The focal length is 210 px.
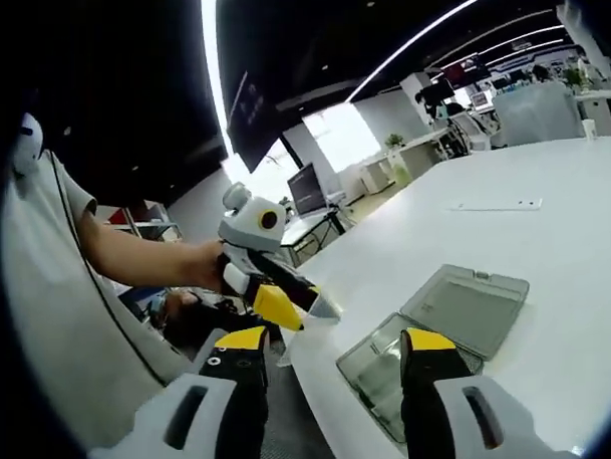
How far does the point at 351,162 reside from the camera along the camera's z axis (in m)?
4.75

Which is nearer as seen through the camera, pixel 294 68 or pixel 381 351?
pixel 381 351

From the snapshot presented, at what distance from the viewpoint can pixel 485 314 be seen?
17.7 cm

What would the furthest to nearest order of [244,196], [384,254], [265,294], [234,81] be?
[234,81]
[384,254]
[244,196]
[265,294]

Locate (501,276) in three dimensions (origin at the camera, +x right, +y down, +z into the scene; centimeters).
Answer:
(25.7, 6.1, 18.6)

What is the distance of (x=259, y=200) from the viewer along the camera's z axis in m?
0.24

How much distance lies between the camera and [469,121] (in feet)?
4.70

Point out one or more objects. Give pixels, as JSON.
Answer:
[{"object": "bare forearm", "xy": [140, 258]}]

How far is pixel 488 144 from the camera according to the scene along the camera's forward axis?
140.3 centimetres

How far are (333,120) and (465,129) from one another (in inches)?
139.90

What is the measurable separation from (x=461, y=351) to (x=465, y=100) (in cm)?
478.7

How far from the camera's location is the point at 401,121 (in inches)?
189.59

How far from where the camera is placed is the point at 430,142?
11.325 ft

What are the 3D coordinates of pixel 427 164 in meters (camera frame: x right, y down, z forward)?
(2.380, -1.325, 3.544)

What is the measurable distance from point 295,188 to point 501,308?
1.08m

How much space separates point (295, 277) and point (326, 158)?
4784mm

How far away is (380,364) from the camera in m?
0.25
